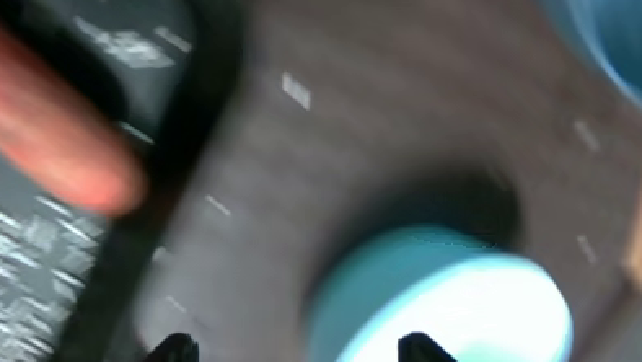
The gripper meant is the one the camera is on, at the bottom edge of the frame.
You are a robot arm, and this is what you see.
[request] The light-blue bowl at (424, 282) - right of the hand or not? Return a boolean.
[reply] True
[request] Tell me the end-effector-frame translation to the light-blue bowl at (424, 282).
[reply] 49 mm right / 49 mm down / 86 mm forward
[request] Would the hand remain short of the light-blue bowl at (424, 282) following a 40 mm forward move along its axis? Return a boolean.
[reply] True
